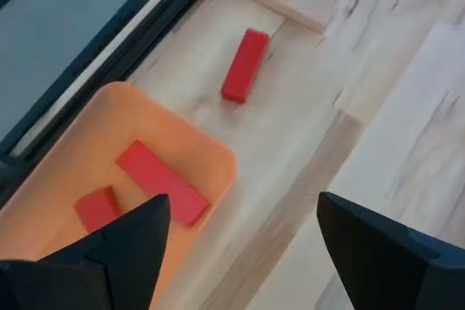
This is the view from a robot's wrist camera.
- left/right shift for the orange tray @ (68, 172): 138 mm left
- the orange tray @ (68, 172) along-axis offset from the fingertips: 121 mm
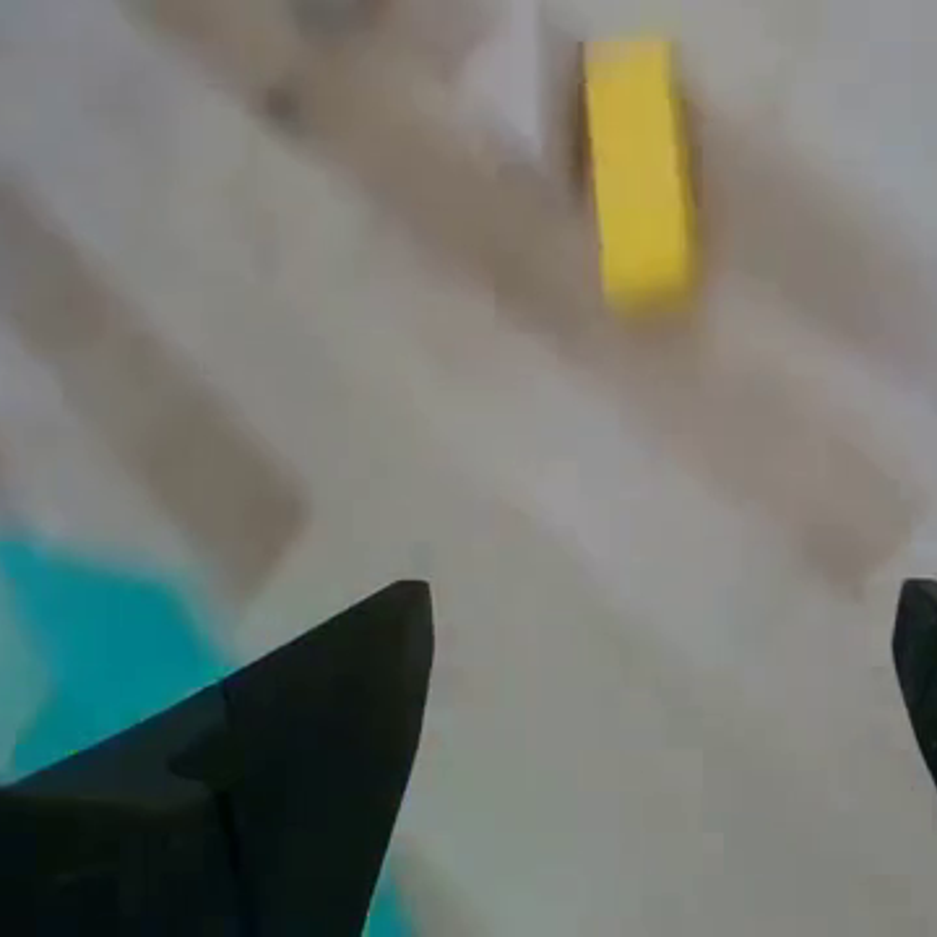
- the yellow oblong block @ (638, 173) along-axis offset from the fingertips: 153 mm
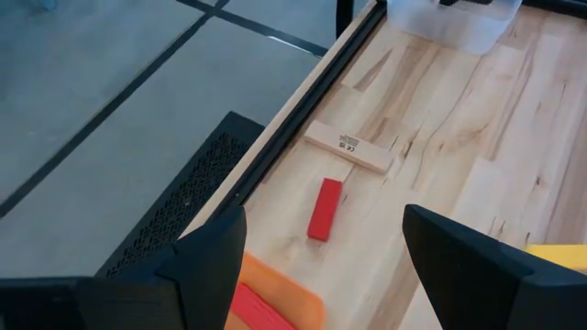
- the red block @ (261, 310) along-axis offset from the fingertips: 148 mm
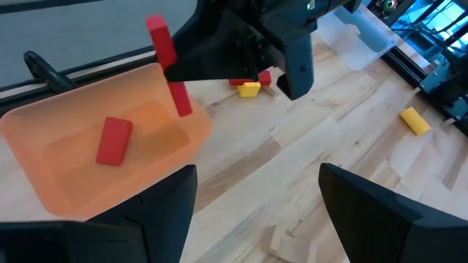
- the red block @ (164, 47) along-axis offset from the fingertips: 116 mm
